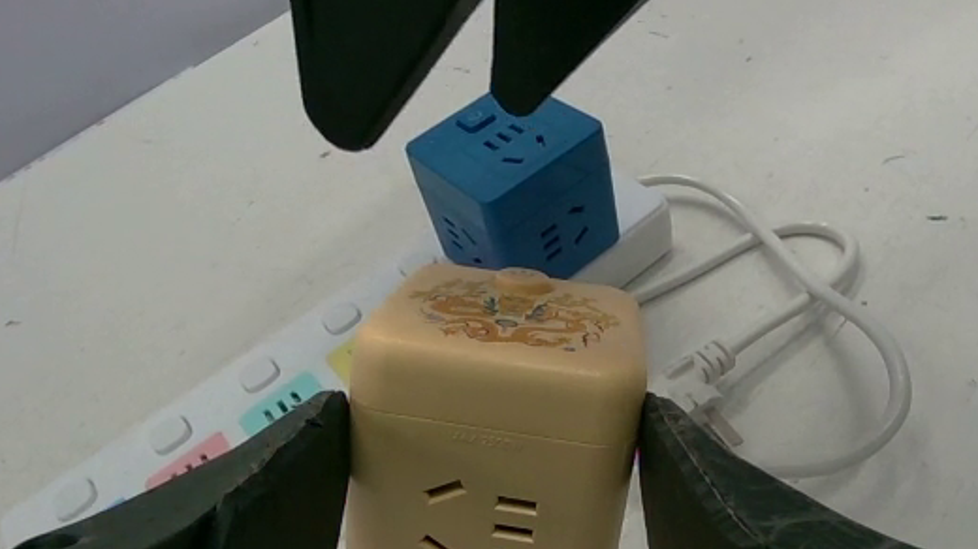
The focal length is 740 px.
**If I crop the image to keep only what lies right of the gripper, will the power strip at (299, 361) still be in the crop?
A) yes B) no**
B

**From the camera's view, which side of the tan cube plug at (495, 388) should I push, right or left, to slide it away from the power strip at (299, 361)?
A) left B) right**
A

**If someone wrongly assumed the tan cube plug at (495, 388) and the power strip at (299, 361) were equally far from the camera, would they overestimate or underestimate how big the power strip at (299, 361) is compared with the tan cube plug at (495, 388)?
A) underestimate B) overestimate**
A

